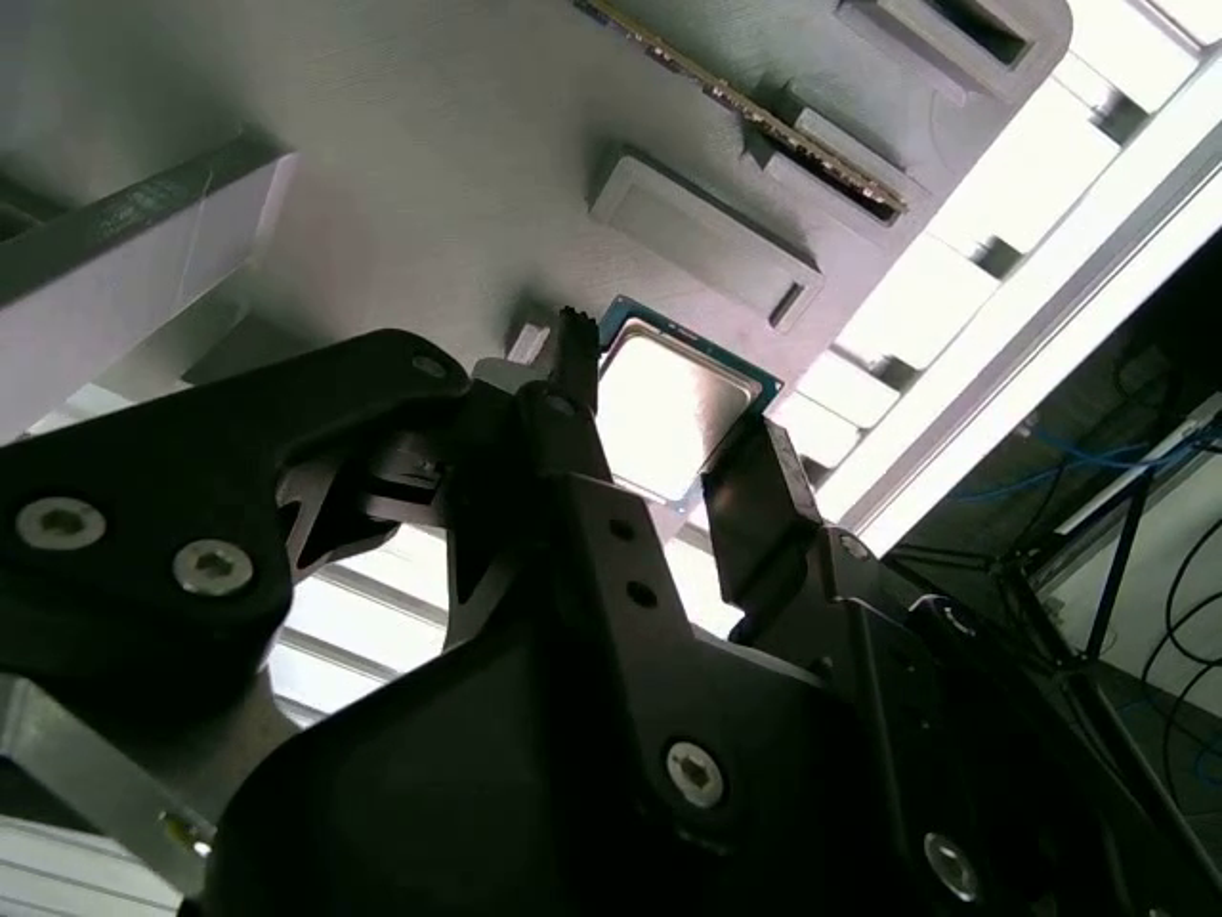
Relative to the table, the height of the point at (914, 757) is 0.146 meters.
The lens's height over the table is 0.191 meters.
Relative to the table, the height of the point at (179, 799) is 0.158 meters.
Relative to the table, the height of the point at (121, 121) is 0.000 meters.
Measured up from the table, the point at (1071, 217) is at 0.000 meters.
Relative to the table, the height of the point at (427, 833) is 0.160 meters.
